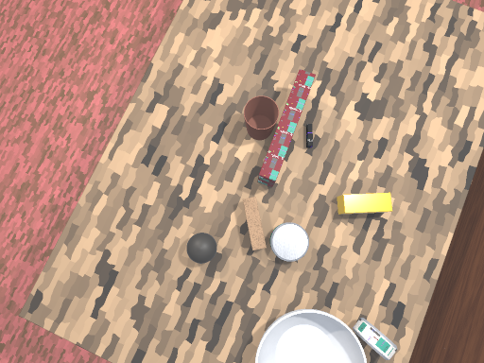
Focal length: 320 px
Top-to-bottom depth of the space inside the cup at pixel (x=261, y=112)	9.6 cm
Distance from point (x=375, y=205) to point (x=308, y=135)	21.7 cm
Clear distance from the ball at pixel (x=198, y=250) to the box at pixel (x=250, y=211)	7.6 cm
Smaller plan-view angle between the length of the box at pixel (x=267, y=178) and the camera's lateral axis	69 degrees
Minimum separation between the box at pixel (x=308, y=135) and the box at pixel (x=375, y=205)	13.0 cm
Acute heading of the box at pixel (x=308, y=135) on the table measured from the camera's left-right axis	89 degrees
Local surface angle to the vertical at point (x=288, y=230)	89 degrees
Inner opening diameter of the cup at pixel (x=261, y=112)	7.2 cm
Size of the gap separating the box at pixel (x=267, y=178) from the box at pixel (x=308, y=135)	2.4 cm
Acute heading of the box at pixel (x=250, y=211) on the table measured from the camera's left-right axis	79 degrees
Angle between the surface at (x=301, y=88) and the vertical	90 degrees
